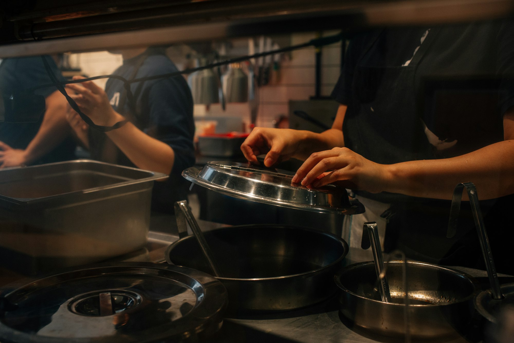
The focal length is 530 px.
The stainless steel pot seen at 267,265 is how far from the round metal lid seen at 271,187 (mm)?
197 millimeters
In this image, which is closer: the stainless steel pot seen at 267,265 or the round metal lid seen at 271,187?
the round metal lid
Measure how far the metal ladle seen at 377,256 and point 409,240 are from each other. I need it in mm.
249 millimeters
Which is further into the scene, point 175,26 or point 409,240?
point 409,240
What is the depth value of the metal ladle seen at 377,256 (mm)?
705 millimeters
